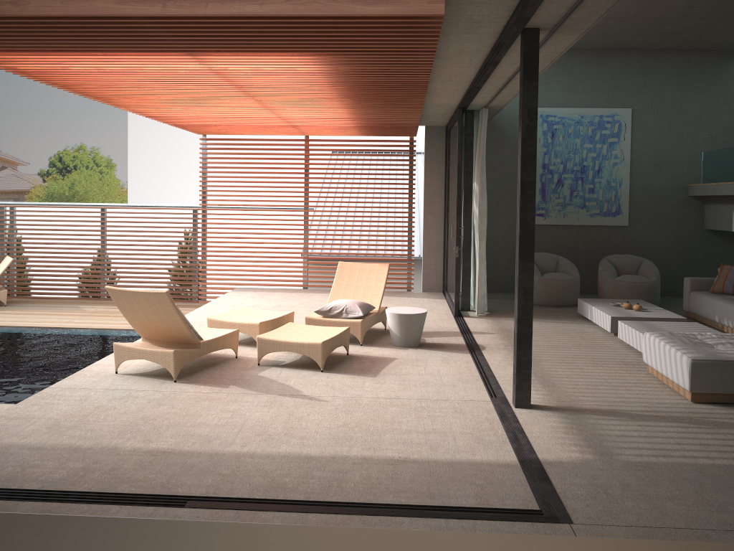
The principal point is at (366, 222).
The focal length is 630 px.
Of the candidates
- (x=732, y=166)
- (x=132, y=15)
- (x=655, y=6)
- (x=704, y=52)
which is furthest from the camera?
(x=704, y=52)

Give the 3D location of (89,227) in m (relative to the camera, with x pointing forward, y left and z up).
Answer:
(19.11, 8.36, -0.17)

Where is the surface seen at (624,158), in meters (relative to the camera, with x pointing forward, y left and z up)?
(11.09, -4.51, 1.12)

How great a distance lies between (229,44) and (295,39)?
0.53 m

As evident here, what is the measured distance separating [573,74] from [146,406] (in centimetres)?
911

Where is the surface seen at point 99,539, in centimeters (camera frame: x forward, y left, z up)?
(131, 55, -66)

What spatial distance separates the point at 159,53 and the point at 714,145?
9722 mm

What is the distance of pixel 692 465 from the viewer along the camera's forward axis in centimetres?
391

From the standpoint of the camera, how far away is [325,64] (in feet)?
17.7

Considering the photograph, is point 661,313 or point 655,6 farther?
point 655,6

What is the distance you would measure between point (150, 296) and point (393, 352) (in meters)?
2.64

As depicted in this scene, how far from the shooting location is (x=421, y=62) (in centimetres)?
526

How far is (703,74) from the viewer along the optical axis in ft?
36.1

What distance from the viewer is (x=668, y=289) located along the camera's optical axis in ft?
36.6

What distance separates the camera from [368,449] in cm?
415

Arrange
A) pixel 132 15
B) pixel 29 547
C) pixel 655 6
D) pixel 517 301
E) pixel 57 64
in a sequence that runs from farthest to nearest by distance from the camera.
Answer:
pixel 655 6 → pixel 57 64 → pixel 517 301 → pixel 132 15 → pixel 29 547

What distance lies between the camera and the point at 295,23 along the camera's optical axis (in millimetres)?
4169

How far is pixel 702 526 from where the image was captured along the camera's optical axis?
318 cm

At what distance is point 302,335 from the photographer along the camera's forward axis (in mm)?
6351

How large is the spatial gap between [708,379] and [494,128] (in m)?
6.82

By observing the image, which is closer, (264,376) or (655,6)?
(264,376)

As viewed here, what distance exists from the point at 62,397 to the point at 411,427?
2.85m

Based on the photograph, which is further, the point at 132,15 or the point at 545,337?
the point at 545,337
